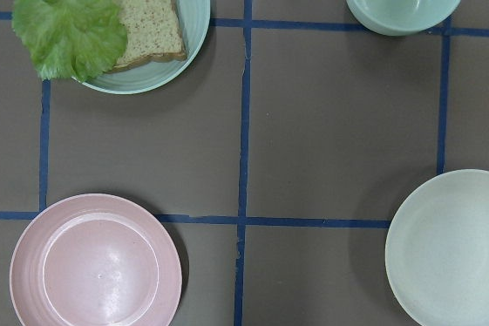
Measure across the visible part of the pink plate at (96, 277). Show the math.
Actual size ~ 20.4 cm
Opposite edges: (10, 279), (181, 279)
Apparent size = 181 - 10 = 171 px
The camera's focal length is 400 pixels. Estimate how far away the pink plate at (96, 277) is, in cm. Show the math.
Depth = focal length * actual size / apparent size = 400 * 20.4 / 171 = 47.7 cm
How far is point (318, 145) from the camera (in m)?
0.493
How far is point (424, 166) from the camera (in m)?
0.495
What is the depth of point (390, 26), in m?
0.450
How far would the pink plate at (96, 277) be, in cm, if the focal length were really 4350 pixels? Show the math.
Depth = focal length * actual size / apparent size = 4350 * 20.4 / 171 = 518.9 cm
